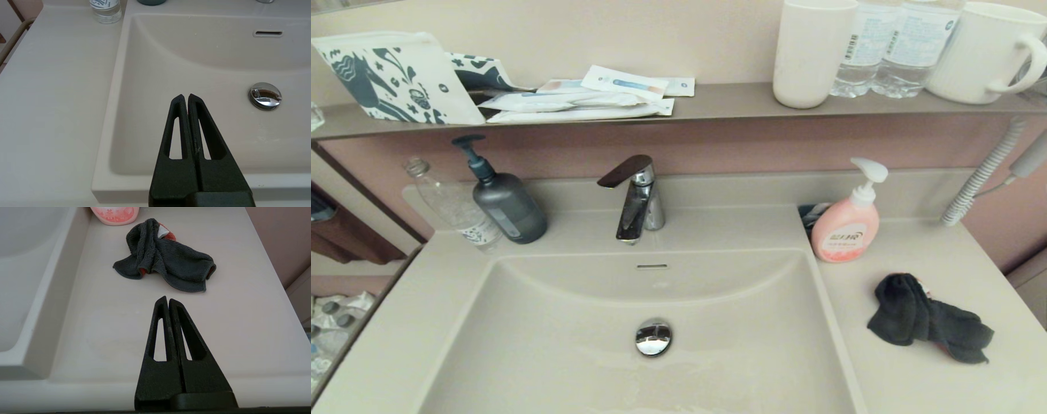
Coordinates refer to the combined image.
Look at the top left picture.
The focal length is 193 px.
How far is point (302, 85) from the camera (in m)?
0.45
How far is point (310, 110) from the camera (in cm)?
40.9
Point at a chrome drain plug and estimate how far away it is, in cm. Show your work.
Position in the image: (265, 96)
Edge pixels: (249, 89), (279, 104)
Span in pixels = sqrt((279 - 249)^2 + (104 - 89)^2) = 34 px
Actual span: about 7.0 cm
Depth = focal length * actual span / span in pixels = 193 * 7.0 / 34 = 39.7 cm
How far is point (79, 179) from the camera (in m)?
0.27
